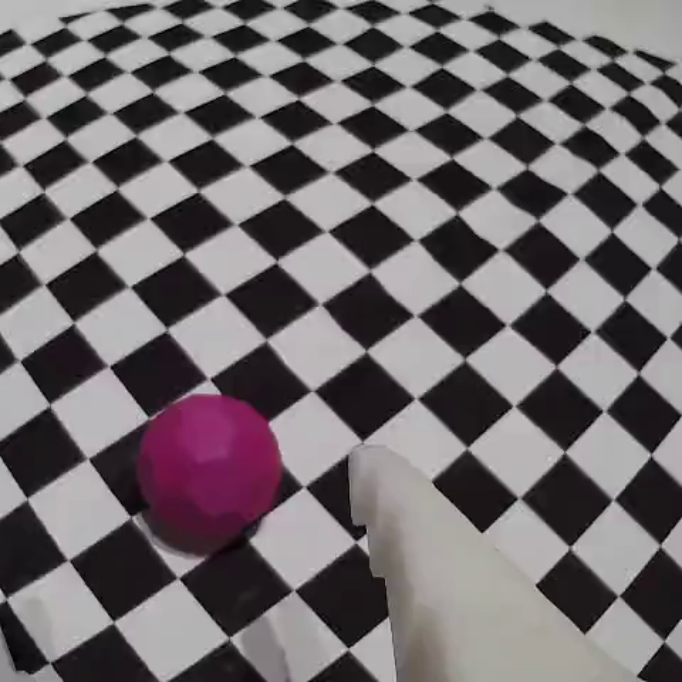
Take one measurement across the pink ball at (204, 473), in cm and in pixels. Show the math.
True size ≈ 3.3 cm
Endpoints: (140, 493), (279, 452)
Size in pixels = √((279 − 140)² + (493 − 452)²) = 145 px
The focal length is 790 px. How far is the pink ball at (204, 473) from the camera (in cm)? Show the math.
Depth = focal length × true size / size in pixels = 790 × 3.3 / 145 = 18.0 cm
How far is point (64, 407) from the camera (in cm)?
20.7
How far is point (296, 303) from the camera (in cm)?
22.9
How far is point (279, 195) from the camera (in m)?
0.254
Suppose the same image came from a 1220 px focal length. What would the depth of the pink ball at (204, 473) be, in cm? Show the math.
Depth = focal length × true size / size in pixels = 1220 × 3.3 / 145 = 27.8 cm
